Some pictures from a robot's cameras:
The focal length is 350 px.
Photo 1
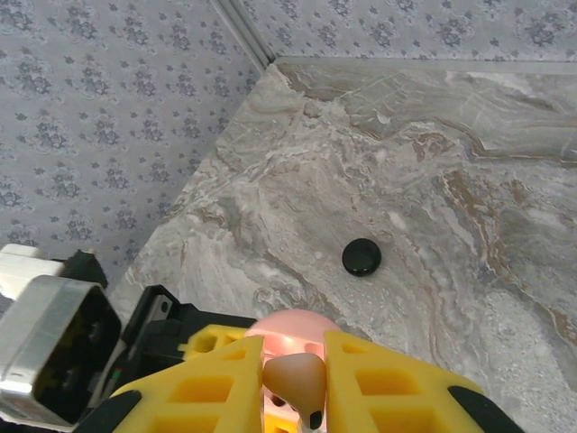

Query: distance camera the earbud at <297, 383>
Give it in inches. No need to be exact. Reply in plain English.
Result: The camera is 3 inches from the earbud at <297, 383>.
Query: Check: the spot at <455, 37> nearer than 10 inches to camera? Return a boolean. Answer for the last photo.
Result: false
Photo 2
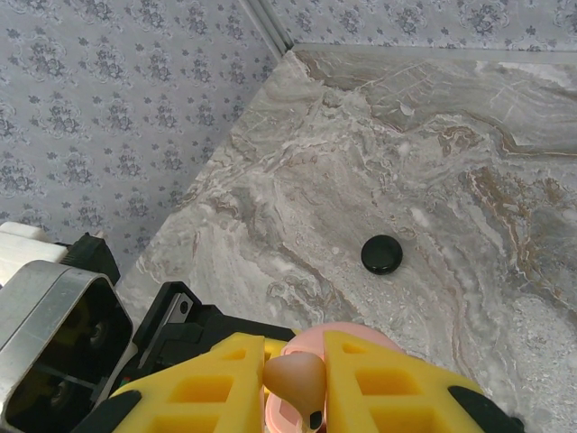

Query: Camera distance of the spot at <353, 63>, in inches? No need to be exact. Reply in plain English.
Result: I'd say 24 inches.
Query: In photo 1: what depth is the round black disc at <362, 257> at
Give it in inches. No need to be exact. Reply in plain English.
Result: I'd estimate 17 inches.
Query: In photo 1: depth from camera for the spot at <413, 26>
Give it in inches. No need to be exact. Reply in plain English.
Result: Around 20 inches.
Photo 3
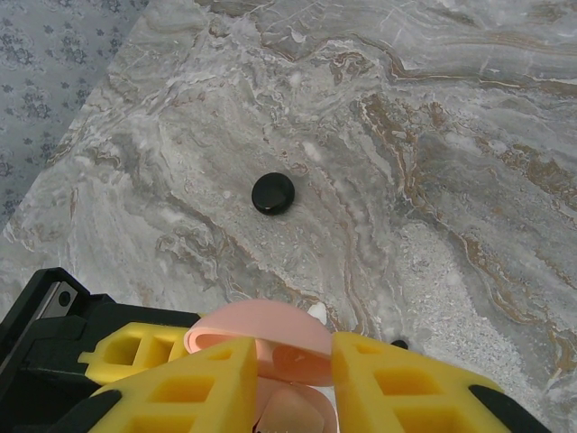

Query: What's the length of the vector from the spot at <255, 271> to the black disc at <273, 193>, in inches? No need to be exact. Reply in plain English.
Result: 3 inches
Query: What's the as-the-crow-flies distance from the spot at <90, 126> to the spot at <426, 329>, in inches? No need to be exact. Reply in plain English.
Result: About 22 inches, straight-line.
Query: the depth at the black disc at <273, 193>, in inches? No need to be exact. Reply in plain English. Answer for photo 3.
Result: Roughly 15 inches.
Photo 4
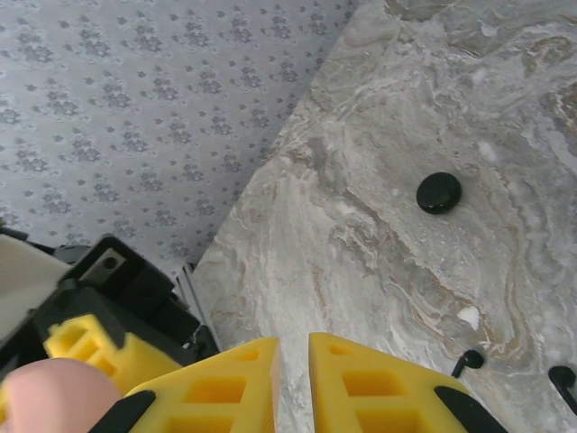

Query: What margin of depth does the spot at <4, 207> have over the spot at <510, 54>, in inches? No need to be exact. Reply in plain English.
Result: by 8 inches
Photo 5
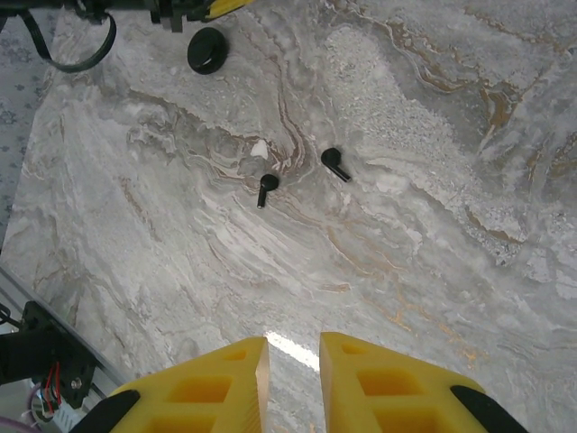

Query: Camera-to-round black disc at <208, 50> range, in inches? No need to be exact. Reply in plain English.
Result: It's roughly 14 inches from the lens.
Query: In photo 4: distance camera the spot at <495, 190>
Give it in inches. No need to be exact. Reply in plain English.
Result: That's 14 inches.
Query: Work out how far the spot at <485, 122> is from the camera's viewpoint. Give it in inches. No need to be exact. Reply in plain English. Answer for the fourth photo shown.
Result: Close to 16 inches.
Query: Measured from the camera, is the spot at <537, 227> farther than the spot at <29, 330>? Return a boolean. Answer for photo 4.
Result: true
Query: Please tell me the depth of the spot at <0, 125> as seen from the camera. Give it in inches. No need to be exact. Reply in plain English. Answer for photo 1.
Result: The camera is 20 inches from the spot at <0, 125>.
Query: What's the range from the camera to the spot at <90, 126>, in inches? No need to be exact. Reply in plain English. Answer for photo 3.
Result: 22 inches, roughly.
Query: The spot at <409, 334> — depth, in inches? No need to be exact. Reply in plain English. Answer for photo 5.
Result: Looks like 10 inches.
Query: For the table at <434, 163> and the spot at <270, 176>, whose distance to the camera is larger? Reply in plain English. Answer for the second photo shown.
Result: Probably the spot at <270, 176>.
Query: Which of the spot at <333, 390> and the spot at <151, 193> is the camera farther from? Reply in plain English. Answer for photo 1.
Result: The spot at <151, 193> lies farther out.
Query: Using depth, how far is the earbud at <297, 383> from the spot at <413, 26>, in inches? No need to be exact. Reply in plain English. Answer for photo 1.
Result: 22 inches
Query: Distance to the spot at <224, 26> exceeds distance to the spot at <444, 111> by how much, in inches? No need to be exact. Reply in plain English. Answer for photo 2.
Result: The spot at <224, 26> is 8 inches farther back.
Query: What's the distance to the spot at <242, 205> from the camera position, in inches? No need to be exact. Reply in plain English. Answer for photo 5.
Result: Maybe 13 inches.
